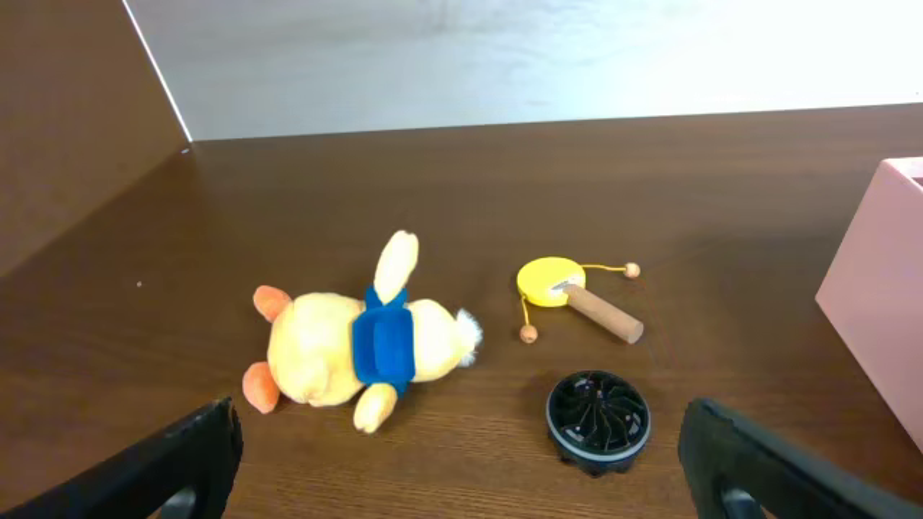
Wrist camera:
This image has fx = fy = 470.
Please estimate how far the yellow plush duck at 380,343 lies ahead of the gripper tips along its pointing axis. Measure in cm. 14.4
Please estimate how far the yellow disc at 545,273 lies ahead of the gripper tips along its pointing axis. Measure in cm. 23.7
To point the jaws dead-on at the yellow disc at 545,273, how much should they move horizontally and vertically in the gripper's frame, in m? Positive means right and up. 0.061, -0.088
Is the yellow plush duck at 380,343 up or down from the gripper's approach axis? down
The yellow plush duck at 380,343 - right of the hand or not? No
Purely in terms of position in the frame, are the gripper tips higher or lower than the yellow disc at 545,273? Lower
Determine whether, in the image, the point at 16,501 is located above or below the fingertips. Below
